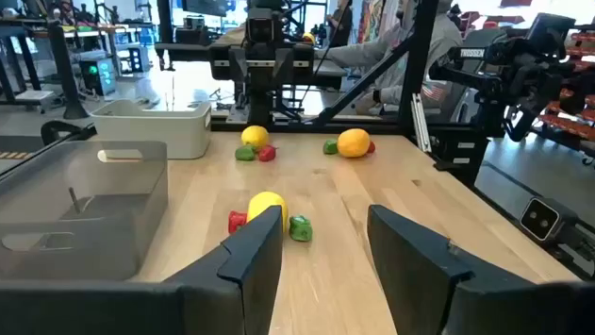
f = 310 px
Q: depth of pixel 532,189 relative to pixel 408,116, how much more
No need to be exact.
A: 146 cm
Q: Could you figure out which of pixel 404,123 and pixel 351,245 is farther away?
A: pixel 404,123
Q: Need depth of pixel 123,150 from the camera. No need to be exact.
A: 42 cm
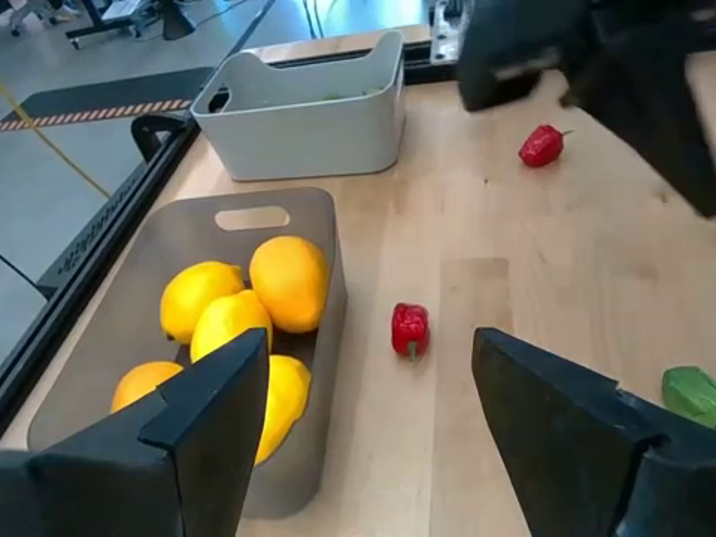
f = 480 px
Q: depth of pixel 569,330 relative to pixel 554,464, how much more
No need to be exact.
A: 24 cm
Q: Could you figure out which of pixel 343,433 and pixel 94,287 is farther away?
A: pixel 94,287
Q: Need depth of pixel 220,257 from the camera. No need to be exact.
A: 37 cm
